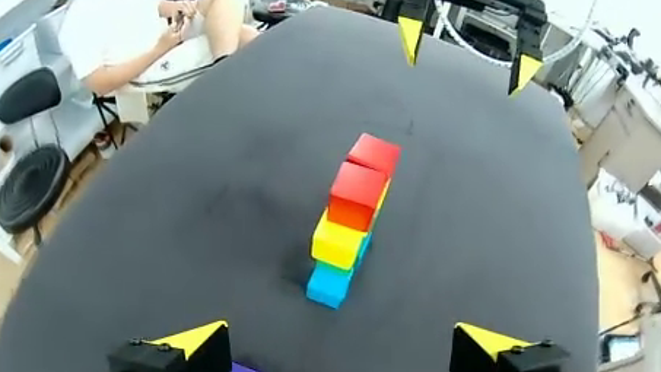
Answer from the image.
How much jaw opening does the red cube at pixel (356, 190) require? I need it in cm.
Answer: 2.9 centimetres
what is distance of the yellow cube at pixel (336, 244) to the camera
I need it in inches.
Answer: 8.0 inches
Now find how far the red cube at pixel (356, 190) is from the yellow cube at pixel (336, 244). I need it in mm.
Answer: 39 millimetres
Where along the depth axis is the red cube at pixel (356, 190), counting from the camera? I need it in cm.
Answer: 19.4 centimetres
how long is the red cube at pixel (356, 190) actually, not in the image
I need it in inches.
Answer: 1.6 inches
